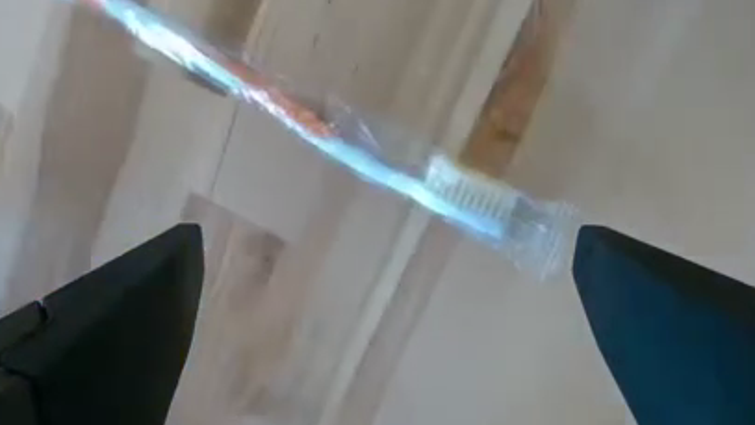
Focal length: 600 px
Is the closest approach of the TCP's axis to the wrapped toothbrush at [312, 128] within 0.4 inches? No.
